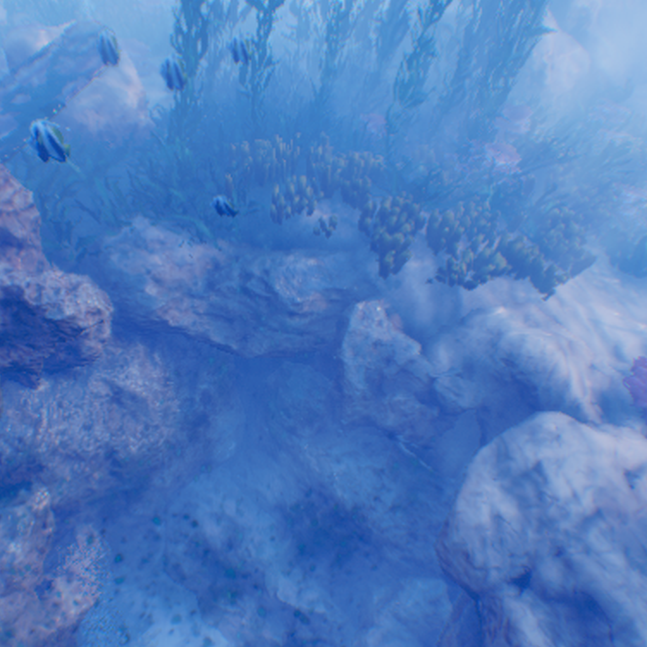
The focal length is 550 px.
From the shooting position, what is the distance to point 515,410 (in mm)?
9931

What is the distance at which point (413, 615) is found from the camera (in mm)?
10081

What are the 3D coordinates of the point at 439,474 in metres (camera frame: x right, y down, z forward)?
(2.21, 2.96, 10.80)

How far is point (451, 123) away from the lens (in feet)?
53.0

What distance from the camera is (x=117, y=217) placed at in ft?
35.2

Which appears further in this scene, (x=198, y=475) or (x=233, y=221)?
(x=198, y=475)

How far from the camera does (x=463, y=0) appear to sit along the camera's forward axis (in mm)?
16627

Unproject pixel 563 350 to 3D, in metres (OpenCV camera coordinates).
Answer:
(3.98, 0.49, 9.73)

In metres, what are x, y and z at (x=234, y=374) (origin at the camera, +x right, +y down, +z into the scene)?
(-1.97, 1.14, 11.85)

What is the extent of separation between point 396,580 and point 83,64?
470 inches

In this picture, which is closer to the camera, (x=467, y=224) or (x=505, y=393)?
(x=505, y=393)

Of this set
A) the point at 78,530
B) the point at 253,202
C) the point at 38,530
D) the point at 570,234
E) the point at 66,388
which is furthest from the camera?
the point at 570,234

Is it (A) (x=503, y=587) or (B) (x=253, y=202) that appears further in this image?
(B) (x=253, y=202)

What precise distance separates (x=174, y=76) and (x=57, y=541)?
859cm

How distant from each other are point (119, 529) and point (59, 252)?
5.76 metres

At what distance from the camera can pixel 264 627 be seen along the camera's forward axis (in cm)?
1131

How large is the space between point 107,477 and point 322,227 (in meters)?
6.29

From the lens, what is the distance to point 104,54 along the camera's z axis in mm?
9566

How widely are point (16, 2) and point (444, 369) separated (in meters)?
18.6

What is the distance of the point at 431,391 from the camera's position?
10.3 meters

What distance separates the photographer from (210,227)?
36.6 ft

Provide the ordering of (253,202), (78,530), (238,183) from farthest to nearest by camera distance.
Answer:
(238,183) → (253,202) → (78,530)

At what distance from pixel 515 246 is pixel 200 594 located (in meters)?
9.98
